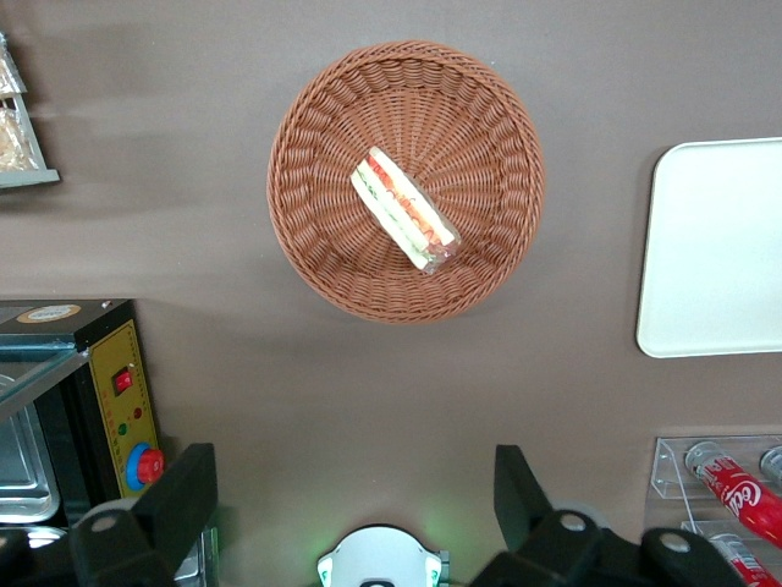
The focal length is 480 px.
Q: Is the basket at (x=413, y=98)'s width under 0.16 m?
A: no
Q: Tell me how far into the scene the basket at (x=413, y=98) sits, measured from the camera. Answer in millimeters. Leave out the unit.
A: 513
